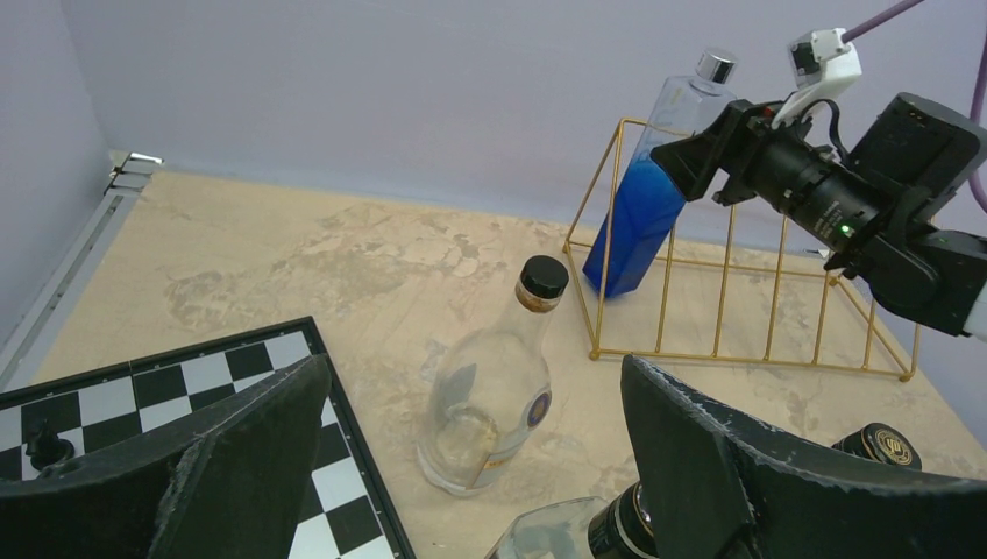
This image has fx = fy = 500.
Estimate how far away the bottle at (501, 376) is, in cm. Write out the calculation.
Real size ≈ 8.2 cm
Endpoints: (458, 344), (546, 410)
Apparent size = sqrt((546 - 458)^2 + (410 - 344)^2) = 110 px
Distance = focal length * real size / apparent size = 500 * 8.2 / 110 = 37.3 cm
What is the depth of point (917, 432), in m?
0.659
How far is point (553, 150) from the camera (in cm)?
71.2
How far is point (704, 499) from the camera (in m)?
0.095
